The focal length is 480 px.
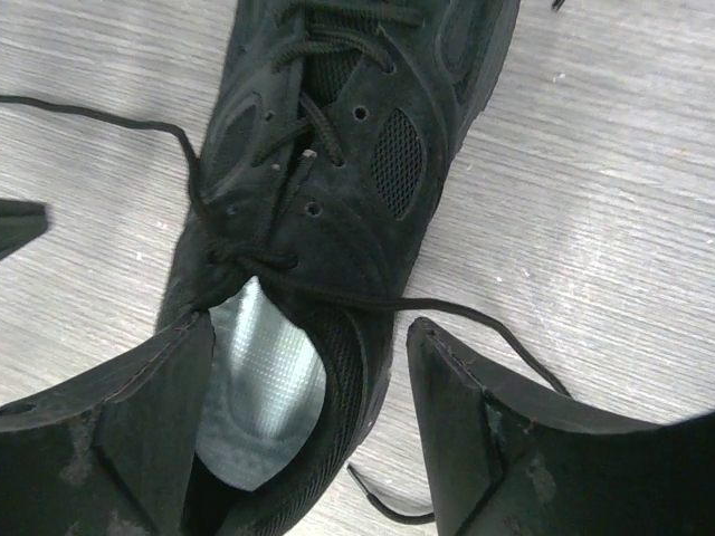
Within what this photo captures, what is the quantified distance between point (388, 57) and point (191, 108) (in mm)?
129

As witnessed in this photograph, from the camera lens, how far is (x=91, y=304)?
0.857ft

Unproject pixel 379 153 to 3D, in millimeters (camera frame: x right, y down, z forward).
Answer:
(6, -32, 138)

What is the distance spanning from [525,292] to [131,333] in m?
0.207

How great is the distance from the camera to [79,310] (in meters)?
0.264

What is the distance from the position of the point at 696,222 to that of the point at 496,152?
8.3 cm

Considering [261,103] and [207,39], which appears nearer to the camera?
[261,103]

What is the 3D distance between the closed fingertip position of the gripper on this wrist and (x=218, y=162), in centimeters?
5.9

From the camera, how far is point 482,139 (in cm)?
21.0

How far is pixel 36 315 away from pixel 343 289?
9.11 inches

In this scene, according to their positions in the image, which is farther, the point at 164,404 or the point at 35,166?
the point at 35,166

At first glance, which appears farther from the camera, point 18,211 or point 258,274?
point 18,211

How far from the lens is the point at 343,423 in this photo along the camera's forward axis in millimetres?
152

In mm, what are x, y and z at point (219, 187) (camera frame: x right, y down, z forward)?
(-42, -25, 144)

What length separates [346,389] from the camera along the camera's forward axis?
0.484 ft

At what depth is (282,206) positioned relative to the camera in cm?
13.1

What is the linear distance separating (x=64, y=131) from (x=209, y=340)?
0.175 meters

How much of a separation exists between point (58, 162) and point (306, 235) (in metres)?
0.192

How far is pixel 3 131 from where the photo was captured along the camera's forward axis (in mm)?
247

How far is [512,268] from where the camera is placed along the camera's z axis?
8.66 inches

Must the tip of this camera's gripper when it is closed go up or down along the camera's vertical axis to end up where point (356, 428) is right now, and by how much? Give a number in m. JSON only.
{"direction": "down", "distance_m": 0.034}

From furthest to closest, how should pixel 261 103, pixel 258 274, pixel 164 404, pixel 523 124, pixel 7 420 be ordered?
pixel 523 124 → pixel 261 103 → pixel 258 274 → pixel 164 404 → pixel 7 420

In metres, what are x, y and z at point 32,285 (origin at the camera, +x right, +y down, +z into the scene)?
(-0.189, 0.010, 0.265)

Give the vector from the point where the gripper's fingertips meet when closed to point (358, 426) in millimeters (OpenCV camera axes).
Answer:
(16, 34, 7)

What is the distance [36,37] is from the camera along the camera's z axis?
0.762ft

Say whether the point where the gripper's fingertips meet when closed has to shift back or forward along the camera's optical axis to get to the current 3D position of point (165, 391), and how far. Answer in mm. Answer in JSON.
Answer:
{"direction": "back", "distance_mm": 48}

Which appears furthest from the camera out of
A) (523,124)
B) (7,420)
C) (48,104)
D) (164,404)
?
(48,104)
